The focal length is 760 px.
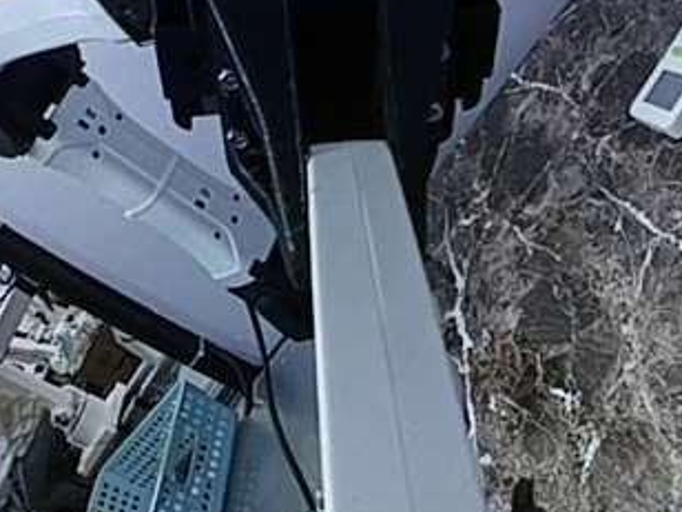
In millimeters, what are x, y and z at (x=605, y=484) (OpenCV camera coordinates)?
(134, 122, 367)

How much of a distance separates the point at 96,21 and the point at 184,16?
0.535 feet

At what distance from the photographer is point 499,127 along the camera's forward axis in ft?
2.272

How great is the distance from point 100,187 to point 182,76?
1.092 ft

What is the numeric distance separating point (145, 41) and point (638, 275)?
0.992 ft

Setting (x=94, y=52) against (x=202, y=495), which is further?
(x=202, y=495)

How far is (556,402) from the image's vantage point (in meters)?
0.435

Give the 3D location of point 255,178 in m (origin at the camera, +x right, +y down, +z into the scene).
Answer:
(-0.023, -0.021, 0.206)

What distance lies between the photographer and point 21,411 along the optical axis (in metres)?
3.029

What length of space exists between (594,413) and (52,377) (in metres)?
1.189

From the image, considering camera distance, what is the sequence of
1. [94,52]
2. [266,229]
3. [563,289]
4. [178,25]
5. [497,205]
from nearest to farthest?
[178,25]
[563,289]
[266,229]
[497,205]
[94,52]

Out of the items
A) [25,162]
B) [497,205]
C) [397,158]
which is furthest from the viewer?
[25,162]

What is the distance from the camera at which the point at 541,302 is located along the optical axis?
0.500m

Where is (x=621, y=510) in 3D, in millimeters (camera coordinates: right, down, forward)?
(136, 130, 348)

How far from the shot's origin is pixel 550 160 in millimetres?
579

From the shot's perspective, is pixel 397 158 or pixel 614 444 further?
pixel 614 444

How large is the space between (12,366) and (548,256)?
3.445ft

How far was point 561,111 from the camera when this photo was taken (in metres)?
0.600

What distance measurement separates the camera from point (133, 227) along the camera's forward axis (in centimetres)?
83.2

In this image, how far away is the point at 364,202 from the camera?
0.147 metres

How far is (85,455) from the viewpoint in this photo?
1377 mm

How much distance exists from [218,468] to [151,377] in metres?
0.536

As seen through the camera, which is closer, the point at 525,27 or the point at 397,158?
the point at 397,158
